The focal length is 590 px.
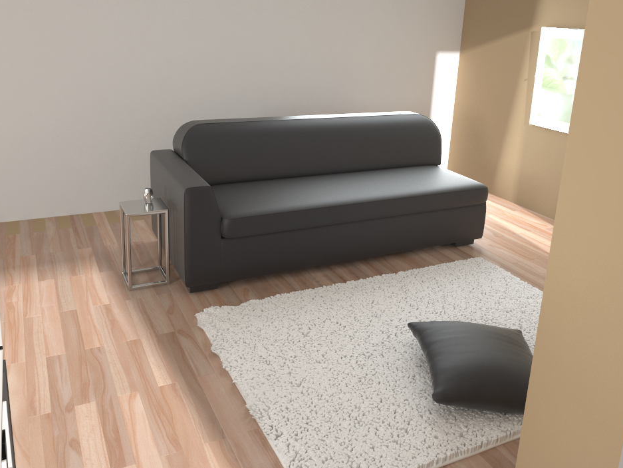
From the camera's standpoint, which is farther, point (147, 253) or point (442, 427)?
point (147, 253)

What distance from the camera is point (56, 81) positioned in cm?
414

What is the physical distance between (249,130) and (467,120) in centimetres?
265

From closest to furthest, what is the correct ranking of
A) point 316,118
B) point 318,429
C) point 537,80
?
point 318,429 < point 316,118 < point 537,80

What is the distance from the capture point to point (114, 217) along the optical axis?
4.53 m

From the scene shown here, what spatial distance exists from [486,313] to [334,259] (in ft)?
3.22

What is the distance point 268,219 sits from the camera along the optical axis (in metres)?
3.42

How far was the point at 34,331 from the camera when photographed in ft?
9.85

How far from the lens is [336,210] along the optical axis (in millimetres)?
3617

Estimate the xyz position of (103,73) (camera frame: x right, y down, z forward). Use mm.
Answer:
(-1554, -1190, 4251)

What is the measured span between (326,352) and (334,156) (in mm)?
1706

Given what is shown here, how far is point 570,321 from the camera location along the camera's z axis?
1.35 m

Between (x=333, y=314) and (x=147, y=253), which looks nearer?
(x=333, y=314)

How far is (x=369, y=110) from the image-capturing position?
540cm

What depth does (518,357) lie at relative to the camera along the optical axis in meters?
2.64

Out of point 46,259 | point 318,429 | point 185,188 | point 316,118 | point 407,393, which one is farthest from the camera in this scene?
point 316,118

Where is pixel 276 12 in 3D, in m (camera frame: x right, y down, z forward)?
(-0.29, -1.83, 4.67)

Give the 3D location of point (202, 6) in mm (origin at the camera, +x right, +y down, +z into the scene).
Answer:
(-852, -1767, 4386)

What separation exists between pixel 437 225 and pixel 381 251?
0.46 m

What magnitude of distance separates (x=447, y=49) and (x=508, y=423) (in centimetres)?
402

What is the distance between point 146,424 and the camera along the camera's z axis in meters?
2.43

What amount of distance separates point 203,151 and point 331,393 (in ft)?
6.14

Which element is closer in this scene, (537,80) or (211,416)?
(211,416)
